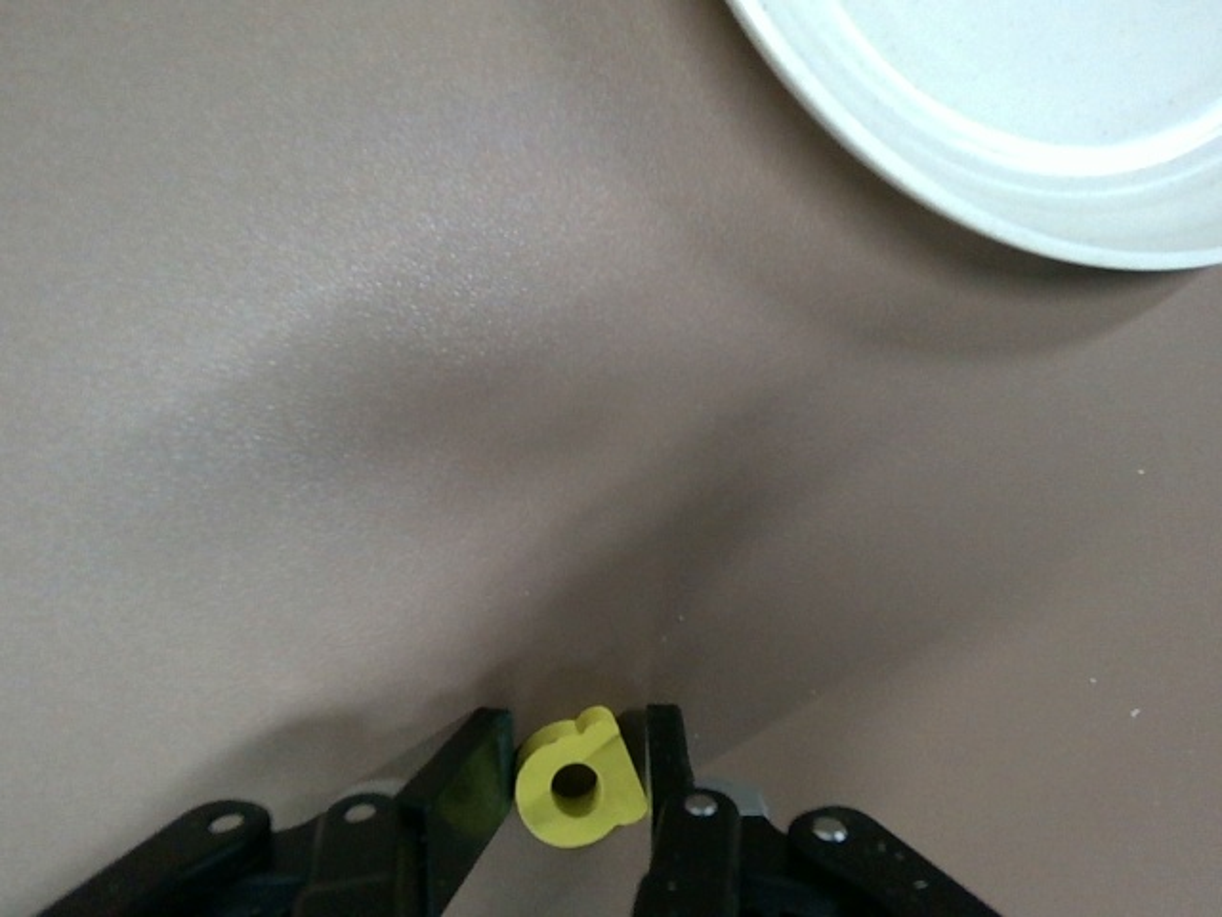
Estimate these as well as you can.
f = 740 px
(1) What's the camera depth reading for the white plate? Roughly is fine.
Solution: About 6 inches.
